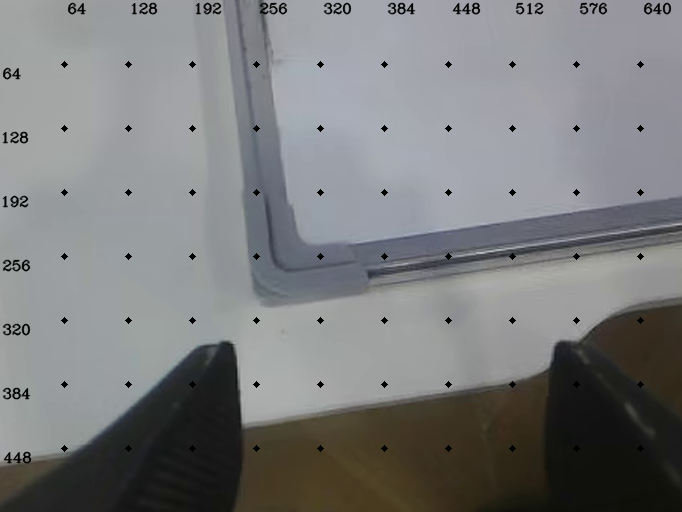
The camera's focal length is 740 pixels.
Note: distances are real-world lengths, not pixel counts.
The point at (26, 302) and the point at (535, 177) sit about 21.9 cm from each other.
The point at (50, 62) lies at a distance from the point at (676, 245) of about 29.6 cm.
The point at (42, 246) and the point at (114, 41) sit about 10.6 cm from each other.
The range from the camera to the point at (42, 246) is 32.1 cm.
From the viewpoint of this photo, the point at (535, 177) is 31.6 cm away.
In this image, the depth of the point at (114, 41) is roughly 35.6 cm.
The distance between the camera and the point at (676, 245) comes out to 31.1 cm.
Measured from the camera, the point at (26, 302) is 31.3 cm away.
